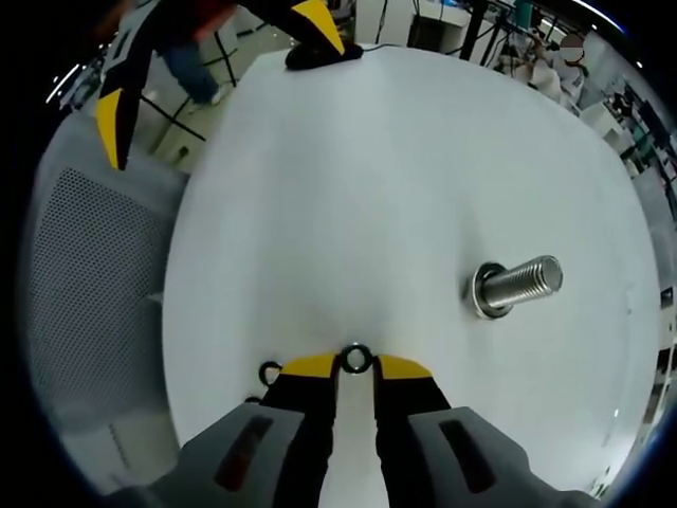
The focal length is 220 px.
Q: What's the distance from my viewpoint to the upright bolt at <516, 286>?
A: Depth: 3.4 inches.
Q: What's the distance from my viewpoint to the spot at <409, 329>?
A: Depth: 4.9 inches.
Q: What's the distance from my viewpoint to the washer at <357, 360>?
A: Depth: 4.7 inches.
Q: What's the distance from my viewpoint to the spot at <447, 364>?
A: Depth: 4.6 inches.
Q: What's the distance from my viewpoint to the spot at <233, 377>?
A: Depth: 4.6 inches.
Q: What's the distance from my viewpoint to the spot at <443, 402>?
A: Depth: 2.5 inches.
